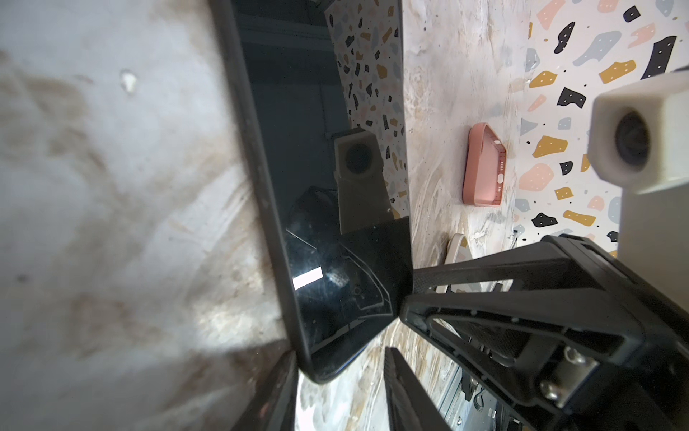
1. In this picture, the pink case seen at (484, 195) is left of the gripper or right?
right
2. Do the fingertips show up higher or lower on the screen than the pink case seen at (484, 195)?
lower
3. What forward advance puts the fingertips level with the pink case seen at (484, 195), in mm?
220
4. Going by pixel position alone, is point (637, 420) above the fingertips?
no
